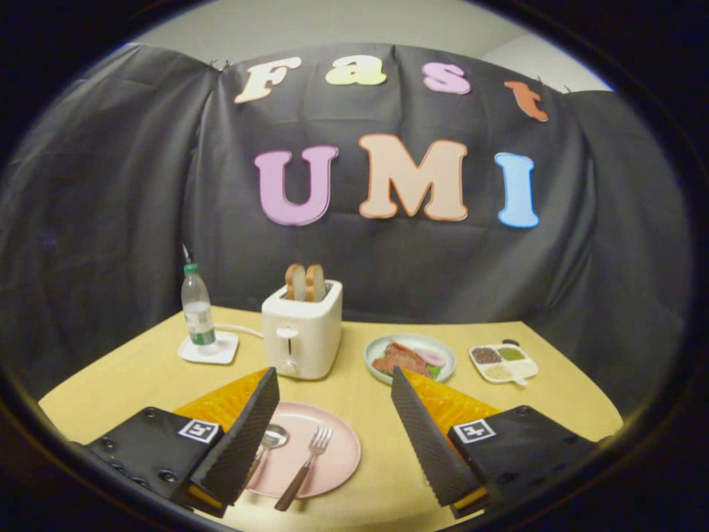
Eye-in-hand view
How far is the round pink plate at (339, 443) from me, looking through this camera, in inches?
About 10.2 inches
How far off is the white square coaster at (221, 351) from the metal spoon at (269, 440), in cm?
About 31.8 centimetres
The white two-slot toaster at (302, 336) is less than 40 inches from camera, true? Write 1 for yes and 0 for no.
1
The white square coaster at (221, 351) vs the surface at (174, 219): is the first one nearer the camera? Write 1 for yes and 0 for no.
1
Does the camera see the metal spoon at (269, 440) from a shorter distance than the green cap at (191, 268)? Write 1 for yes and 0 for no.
1
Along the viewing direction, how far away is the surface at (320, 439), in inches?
About 10.5 inches
